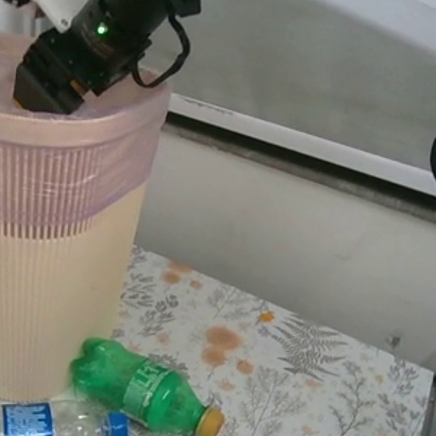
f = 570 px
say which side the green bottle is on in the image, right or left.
Left.
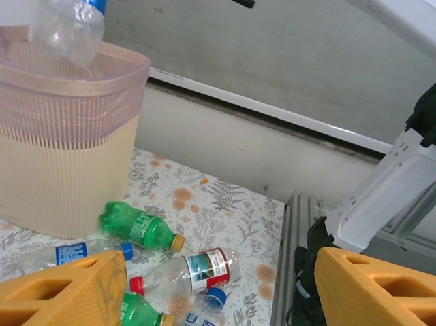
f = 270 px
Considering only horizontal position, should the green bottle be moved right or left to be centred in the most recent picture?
Right.
